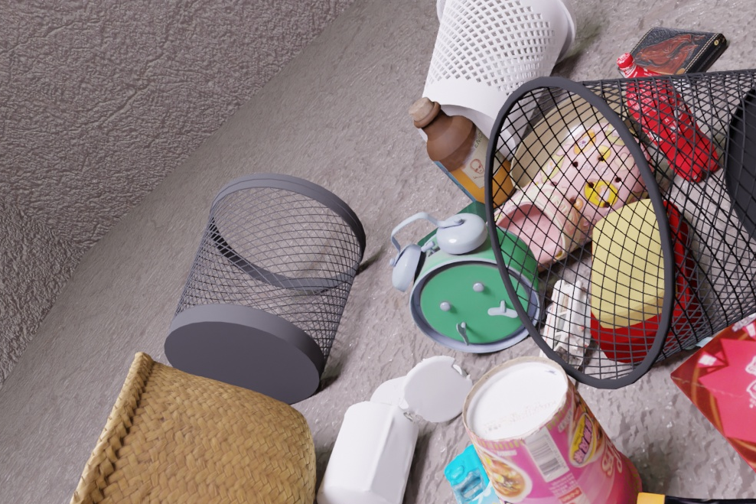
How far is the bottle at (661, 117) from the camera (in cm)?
62.0
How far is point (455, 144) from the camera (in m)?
0.82
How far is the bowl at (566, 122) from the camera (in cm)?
76.9
